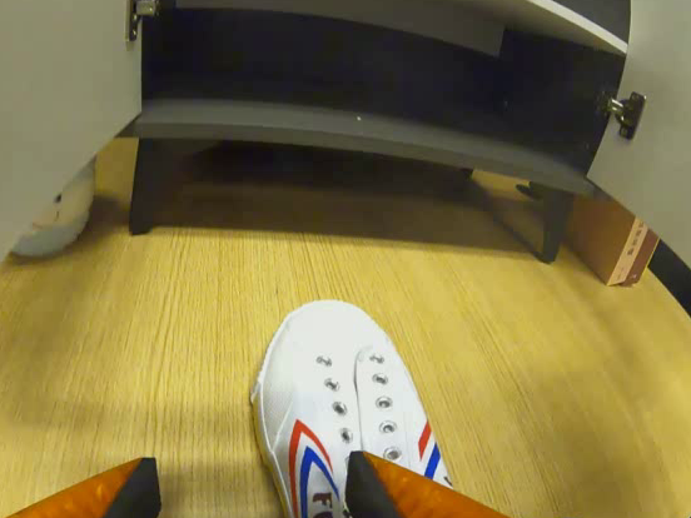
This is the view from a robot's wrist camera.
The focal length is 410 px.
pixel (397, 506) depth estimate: 0.11 meters
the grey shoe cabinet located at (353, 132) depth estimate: 0.34 meters
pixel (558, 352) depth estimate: 0.36 meters
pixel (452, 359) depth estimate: 0.32 meters
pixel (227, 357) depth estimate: 0.27 meters
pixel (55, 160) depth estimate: 0.16 meters
